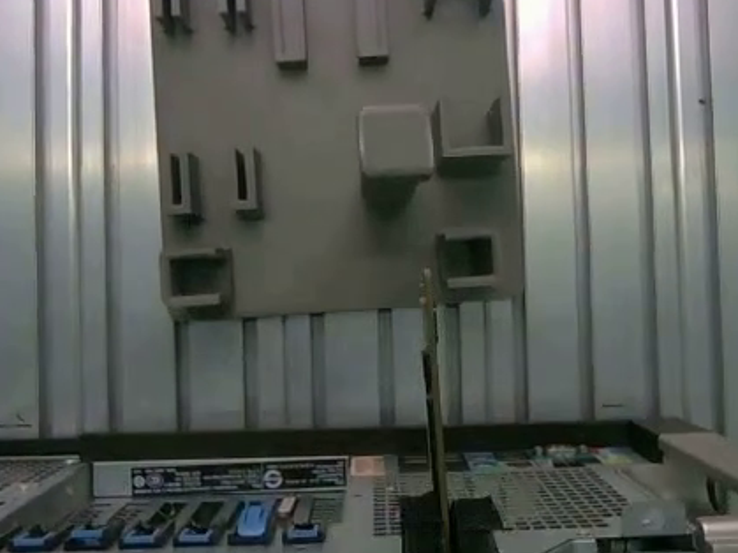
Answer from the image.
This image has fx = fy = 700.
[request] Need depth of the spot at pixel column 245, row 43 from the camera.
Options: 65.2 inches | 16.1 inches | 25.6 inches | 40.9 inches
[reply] 16.1 inches
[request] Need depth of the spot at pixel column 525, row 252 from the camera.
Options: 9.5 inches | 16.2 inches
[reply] 16.2 inches
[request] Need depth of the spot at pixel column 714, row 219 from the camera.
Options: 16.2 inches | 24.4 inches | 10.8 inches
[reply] 16.2 inches
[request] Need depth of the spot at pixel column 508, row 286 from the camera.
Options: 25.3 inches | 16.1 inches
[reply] 16.1 inches
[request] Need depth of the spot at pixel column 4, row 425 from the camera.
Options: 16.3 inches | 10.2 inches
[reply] 16.3 inches
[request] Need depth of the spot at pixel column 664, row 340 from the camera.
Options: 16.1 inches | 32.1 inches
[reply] 16.1 inches
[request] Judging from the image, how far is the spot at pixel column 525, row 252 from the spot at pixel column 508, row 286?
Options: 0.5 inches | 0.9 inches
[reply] 0.9 inches
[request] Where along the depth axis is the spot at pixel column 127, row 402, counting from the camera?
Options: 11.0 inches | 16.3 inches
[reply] 16.3 inches
